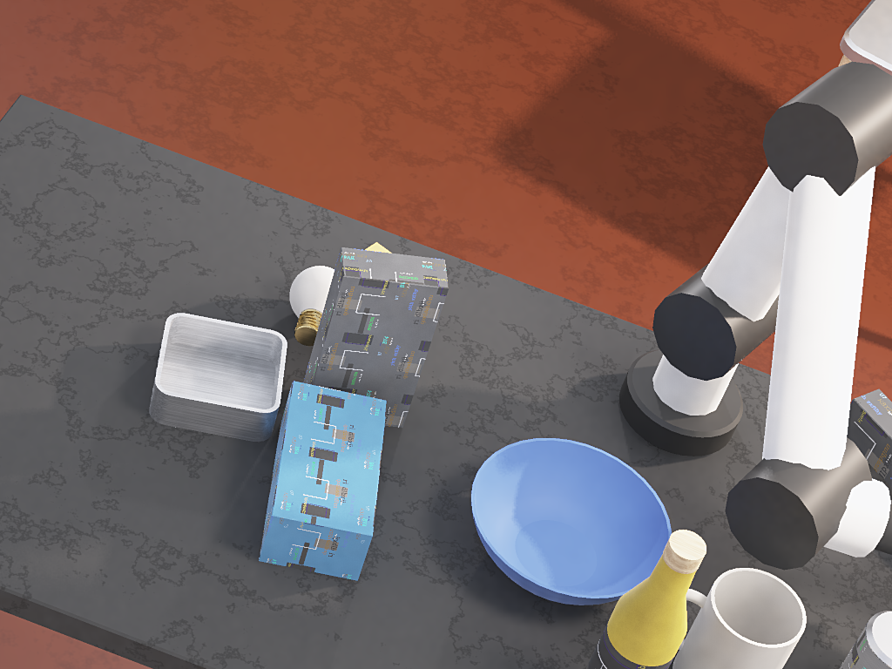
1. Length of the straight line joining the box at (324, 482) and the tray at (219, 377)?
0.20 m
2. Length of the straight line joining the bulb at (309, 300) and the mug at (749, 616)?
0.51 m
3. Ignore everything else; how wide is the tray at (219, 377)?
0.12 m
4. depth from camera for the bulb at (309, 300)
1.96 m
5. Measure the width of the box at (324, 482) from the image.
0.09 m
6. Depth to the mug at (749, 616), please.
1.80 m
